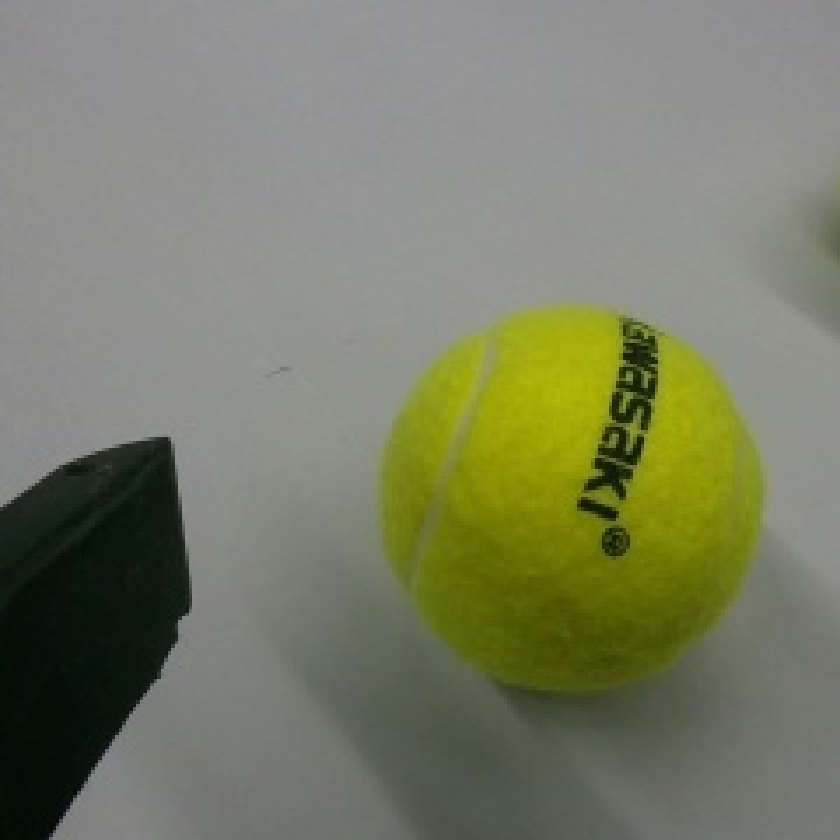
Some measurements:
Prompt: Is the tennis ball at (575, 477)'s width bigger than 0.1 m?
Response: no

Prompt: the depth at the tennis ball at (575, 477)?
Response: About 10.4 cm from the camera.

